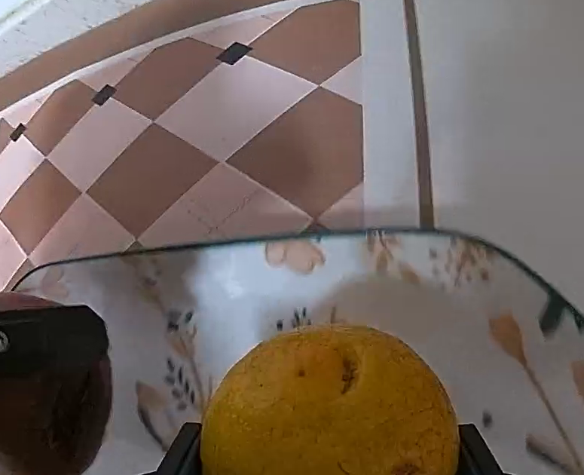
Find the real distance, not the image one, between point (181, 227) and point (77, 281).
~49 millimetres.
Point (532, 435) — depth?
~115 millimetres.
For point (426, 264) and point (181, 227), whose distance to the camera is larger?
Point (181, 227).
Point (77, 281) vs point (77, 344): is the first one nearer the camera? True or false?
False.
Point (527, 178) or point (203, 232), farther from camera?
Point (203, 232).
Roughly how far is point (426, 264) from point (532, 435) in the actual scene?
~61 millimetres.
